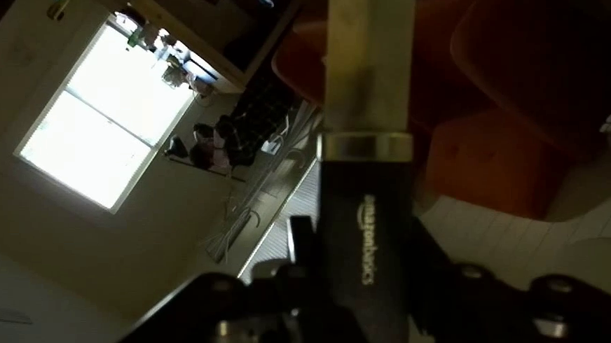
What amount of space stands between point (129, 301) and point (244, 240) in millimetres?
1179

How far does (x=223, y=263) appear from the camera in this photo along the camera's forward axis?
12.021 ft

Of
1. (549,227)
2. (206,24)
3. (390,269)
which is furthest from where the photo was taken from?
(206,24)

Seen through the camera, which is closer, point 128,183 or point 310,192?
point 310,192

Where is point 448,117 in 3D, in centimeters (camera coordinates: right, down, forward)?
(60.9, -22.8, 229.2)

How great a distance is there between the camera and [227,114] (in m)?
3.844

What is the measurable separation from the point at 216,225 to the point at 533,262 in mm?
2666

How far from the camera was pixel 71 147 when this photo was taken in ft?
12.180

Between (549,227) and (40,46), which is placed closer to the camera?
(549,227)

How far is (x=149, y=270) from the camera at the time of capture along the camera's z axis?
400.4cm

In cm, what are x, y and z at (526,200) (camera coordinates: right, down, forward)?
(77.0, 10.5, 188.6)

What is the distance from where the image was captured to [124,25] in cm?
338.3

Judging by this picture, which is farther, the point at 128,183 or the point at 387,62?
the point at 128,183

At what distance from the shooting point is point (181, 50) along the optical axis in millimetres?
3255

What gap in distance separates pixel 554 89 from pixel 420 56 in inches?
23.04

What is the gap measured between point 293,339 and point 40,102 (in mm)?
3968

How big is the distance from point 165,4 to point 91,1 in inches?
20.34

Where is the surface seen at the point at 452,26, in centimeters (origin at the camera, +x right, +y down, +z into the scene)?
(46.9, -46.6, 173.2)

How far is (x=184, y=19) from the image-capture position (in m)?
3.755

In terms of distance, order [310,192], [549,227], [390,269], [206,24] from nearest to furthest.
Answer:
[390,269] → [549,227] → [310,192] → [206,24]

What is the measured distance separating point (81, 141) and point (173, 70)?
34.57 inches

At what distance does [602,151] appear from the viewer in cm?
185.9

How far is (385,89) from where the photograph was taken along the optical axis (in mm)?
154
